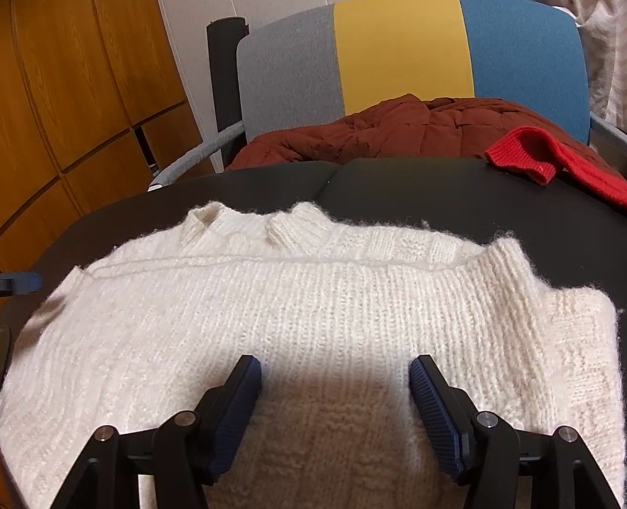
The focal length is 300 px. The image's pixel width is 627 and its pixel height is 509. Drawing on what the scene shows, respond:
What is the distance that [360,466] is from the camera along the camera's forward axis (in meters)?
0.080

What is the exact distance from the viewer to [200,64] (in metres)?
1.138

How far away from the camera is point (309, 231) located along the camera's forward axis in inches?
8.28

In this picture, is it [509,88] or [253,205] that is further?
[509,88]

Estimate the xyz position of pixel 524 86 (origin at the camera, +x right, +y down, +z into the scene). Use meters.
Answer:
(0.558, -0.480, 0.550)

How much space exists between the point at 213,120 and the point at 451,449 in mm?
1572

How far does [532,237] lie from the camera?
184 millimetres

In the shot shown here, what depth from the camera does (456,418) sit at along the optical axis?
0.066 m

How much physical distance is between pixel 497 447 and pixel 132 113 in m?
1.436

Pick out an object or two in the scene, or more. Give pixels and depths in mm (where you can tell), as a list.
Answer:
- cream knit sweater (287,311): 135 mm
- rust-brown quilted jacket (383,134): 495 mm
- red knit garment (613,182)
- black bench (575,225): 180 mm

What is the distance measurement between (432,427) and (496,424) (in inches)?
0.84

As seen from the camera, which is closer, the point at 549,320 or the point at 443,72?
the point at 549,320

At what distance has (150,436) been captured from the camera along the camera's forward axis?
0.214 feet

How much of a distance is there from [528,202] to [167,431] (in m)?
0.304

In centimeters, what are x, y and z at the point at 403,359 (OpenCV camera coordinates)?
(3.6, 4.2, 10.9)

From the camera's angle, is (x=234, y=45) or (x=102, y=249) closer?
(x=102, y=249)

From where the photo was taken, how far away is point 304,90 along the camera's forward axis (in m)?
0.824

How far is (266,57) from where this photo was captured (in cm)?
82.2
